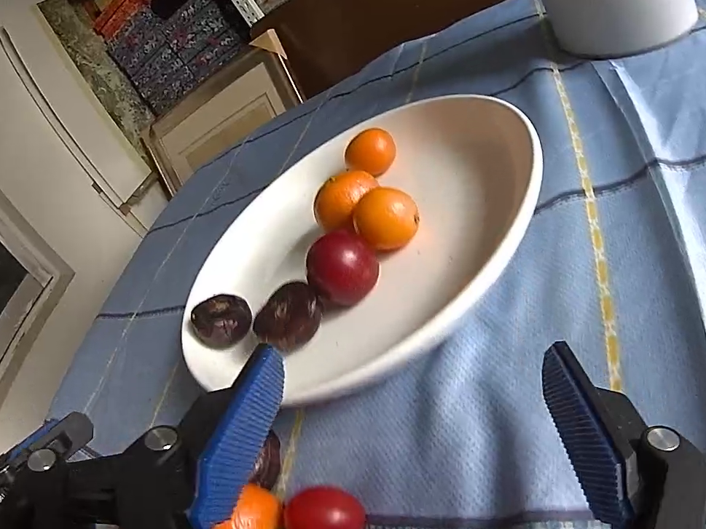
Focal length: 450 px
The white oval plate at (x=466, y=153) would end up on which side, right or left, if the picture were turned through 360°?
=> right
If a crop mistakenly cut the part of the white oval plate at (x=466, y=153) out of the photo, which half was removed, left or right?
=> right
